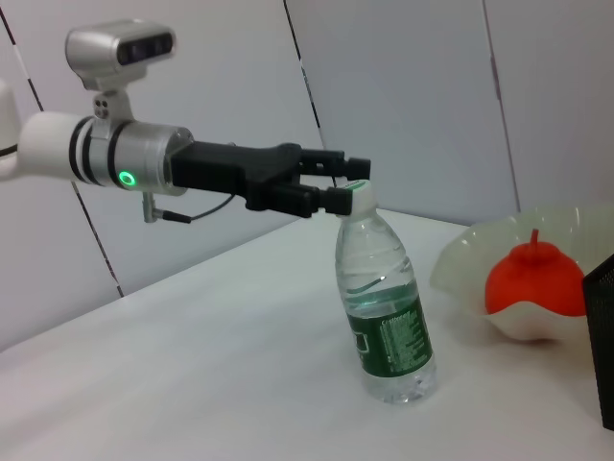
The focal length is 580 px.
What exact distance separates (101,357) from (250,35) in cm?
55.5

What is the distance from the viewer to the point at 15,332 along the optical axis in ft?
2.799

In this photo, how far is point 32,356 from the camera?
0.781 metres

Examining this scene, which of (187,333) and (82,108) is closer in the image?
(187,333)

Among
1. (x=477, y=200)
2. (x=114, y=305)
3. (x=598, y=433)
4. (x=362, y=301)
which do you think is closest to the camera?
(x=598, y=433)

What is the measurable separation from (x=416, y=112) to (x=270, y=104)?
0.299 m

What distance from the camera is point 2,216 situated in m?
0.824

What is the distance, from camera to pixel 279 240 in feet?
3.162

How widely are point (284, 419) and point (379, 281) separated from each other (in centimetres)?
15.2

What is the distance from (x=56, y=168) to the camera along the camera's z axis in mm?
457

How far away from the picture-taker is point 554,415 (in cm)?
40.7

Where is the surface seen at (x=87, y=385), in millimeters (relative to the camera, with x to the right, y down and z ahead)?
(-253, 172, 657)

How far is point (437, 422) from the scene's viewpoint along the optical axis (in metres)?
0.434

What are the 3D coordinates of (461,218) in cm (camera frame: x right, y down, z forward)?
(20.4, -1.8, 79.9)

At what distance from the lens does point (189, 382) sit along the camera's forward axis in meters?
0.598

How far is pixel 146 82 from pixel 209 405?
540 millimetres

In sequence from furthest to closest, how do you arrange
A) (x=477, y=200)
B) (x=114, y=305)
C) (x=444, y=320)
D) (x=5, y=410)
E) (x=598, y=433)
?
(x=114, y=305)
(x=477, y=200)
(x=5, y=410)
(x=444, y=320)
(x=598, y=433)

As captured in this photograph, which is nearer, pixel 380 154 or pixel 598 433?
pixel 598 433

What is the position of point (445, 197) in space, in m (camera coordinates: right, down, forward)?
(0.184, -0.048, 0.810)

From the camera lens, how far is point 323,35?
3.002 ft

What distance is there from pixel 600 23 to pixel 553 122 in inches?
4.43

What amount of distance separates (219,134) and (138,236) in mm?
210

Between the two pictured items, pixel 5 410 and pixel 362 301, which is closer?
pixel 362 301
